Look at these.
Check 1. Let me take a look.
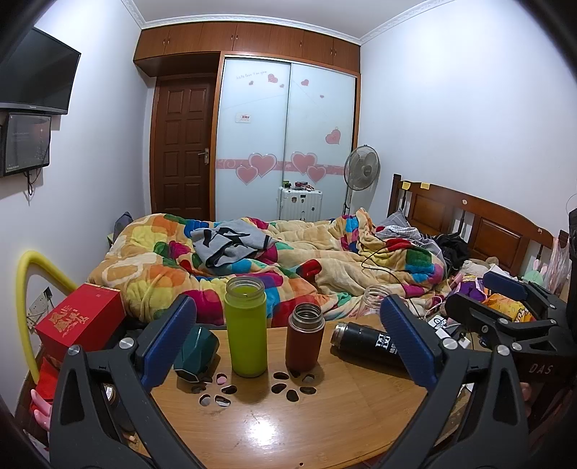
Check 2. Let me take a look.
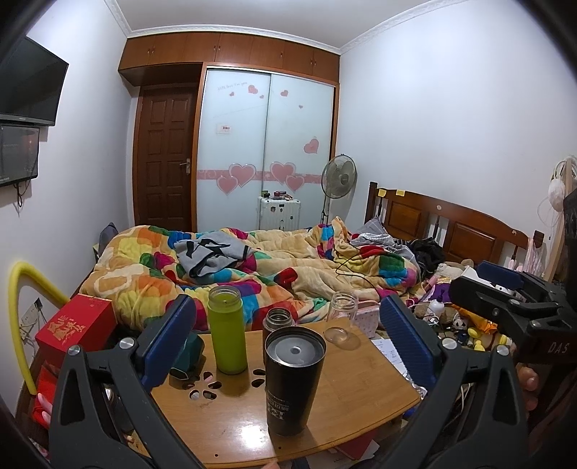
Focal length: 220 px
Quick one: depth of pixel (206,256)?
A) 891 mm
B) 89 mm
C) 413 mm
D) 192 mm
A
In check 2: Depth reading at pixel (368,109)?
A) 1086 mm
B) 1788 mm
B
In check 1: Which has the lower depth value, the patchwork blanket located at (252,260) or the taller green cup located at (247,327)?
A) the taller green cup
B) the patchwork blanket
A
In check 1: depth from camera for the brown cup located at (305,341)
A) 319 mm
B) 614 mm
A
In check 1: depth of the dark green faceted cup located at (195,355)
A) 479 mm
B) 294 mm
B
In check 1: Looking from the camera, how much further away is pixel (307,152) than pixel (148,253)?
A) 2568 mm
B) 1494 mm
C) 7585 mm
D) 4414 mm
B
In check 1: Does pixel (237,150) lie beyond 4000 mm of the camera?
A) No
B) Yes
A
